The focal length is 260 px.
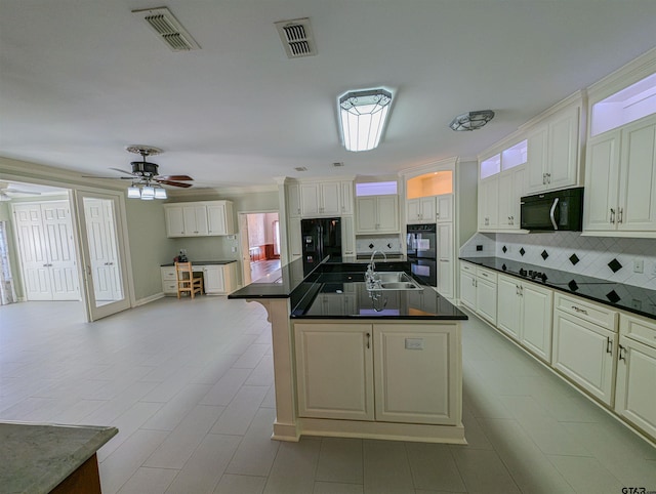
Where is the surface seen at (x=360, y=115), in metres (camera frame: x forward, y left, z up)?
(2.31, -0.29, 1.16)

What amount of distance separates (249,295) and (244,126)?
184cm

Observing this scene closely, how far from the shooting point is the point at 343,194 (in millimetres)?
5496

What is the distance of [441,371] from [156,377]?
2.88 metres

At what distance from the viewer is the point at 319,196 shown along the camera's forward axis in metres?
5.54

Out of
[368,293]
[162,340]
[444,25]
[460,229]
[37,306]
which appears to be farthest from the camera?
[37,306]

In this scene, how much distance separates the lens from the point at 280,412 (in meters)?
1.94

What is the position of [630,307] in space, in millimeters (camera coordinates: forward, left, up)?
(1771, -2048, -412)

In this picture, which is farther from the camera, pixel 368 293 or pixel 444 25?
pixel 368 293

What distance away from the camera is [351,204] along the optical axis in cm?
547

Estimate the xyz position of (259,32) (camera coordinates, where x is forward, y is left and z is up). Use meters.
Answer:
(1.43, 0.37, 1.18)

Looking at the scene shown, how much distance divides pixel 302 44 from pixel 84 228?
519 centimetres

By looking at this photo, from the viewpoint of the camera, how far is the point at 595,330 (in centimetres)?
202

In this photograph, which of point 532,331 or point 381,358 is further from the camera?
point 532,331

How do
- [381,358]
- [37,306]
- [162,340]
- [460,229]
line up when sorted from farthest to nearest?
1. [37,306]
2. [460,229]
3. [162,340]
4. [381,358]

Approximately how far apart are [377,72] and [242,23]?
93 centimetres

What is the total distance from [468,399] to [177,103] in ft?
11.6

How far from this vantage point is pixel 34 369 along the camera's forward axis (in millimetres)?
3074

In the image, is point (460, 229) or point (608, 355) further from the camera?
point (460, 229)

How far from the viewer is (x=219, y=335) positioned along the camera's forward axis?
390cm

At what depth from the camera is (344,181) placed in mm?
5480

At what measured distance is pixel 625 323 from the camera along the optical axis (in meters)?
1.80

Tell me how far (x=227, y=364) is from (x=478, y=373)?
2729 millimetres
